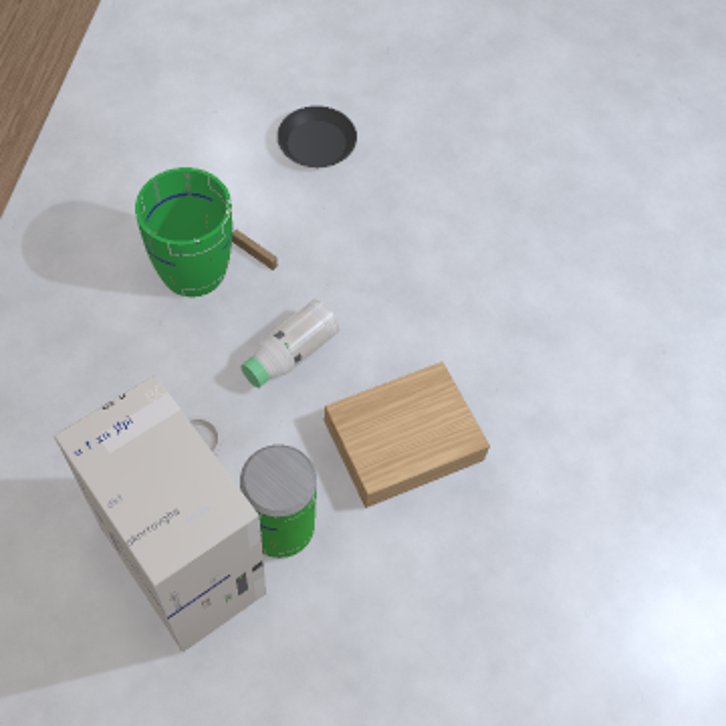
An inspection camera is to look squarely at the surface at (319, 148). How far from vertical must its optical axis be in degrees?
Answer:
about 0 degrees
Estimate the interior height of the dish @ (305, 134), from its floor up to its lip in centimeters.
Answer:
about 1.2 centimeters
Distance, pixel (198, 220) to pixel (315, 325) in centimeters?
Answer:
about 18.4 centimeters
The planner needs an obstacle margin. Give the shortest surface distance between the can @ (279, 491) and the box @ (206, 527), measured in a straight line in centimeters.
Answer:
about 1.6 centimeters
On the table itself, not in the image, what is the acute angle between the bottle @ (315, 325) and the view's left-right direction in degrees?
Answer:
about 45 degrees
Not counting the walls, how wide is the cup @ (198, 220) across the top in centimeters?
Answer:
about 8.8 centimeters
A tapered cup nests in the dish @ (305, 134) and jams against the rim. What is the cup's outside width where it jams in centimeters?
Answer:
about 9.0 centimeters
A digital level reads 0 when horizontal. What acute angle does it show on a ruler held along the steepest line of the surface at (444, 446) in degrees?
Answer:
about 0 degrees
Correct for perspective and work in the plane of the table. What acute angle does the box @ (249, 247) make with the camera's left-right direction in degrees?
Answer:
about 38 degrees
